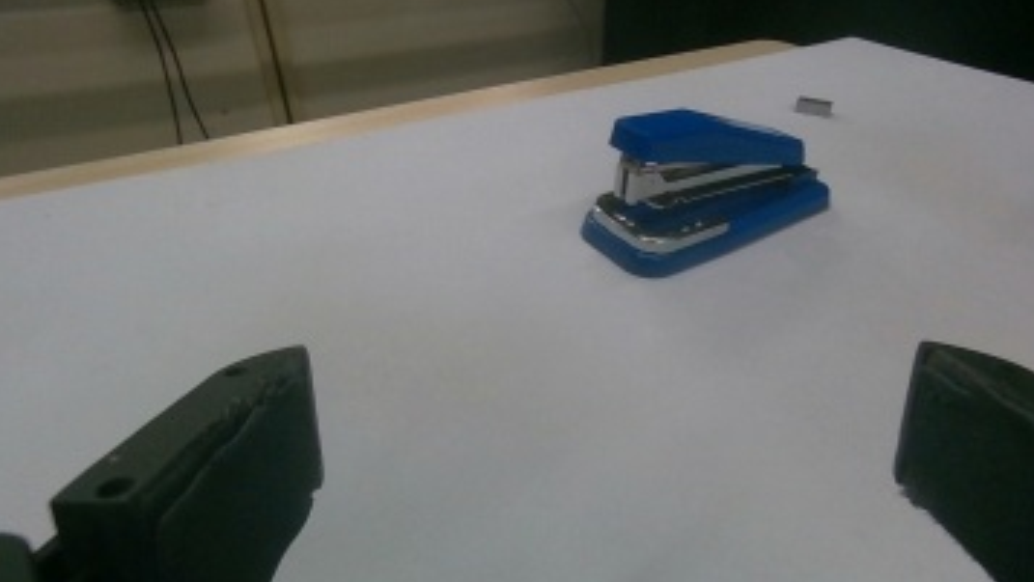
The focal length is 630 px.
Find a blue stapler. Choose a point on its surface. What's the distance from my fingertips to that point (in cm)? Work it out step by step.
Where the fingertips would meet: pixel (598, 372), depth ≈ 11.4 cm
Blue stapler: pixel (716, 183), depth ≈ 29.8 cm
Ahead = object depth - fingertip depth = 29.8 - 11.4 = 18.4 cm
Right of the fingertips ≈ 7.2 cm
Down from the fingertips ≈ -7.7 cm
Straight-line distance = √(ahead² + right² + down²) = √(18.4² + 7.2² + (-7.7)²) = 21.2 cm
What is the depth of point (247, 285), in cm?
27.0
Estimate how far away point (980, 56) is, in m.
0.776
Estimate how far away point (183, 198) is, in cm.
33.0
